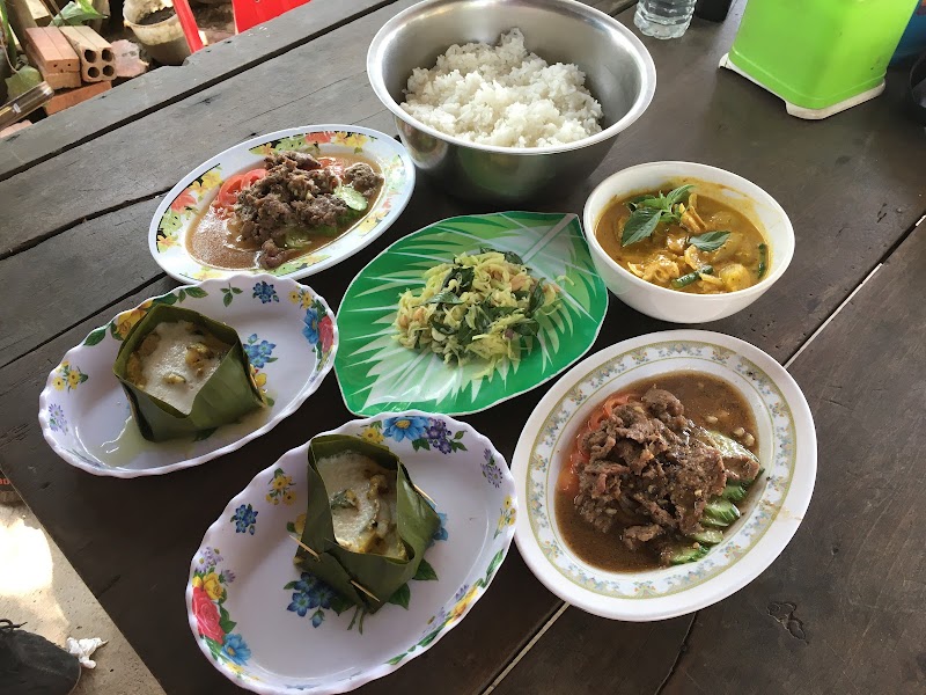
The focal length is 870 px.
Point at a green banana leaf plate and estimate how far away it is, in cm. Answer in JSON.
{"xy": [427, 372], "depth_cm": 67.1}
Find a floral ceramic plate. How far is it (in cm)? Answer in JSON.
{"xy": [741, 536], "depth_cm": 57.4}
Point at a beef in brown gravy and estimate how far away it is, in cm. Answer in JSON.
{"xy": [656, 468], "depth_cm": 59.5}
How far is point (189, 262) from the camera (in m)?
0.755
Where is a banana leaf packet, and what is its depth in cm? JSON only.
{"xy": [354, 562], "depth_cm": 53.8}
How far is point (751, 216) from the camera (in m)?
0.729
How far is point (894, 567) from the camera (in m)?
0.598
